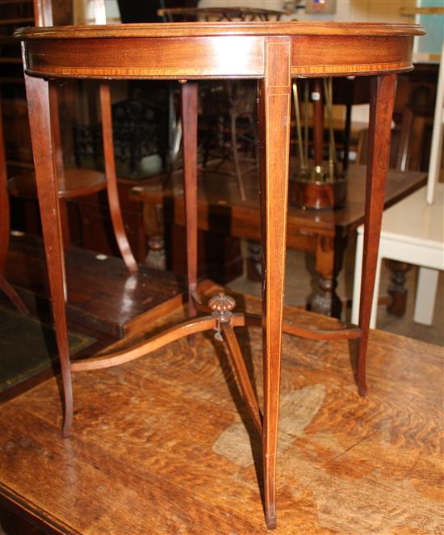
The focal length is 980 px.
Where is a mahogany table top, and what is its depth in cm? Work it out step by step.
Position in the image: (215, 50)
Endpoints: (27, 53), (412, 47)
Apparent size = √((412 − 27)² + (53 − 47)²) = 385 px
Physical size ≈ 54.8 cm
Distance from the camera = focal length × physical size ÷ apparent size = 980 × 54.8 ÷ 385 = 139.5 cm
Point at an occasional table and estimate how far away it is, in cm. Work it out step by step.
Position in the image: (274, 107)
Endpoints: (213, 26), (270, 527)
Apparent size = √((270 − 213)² + (527 − 26)²) = 504 px
Physical size ≈ 73.8 cm
Distance from the camera = focal length × physical size ÷ apparent size = 980 × 73.8 ÷ 504 = 143.5 cm
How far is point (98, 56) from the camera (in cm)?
143.0
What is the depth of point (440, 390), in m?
1.908
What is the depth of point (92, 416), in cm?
183.6
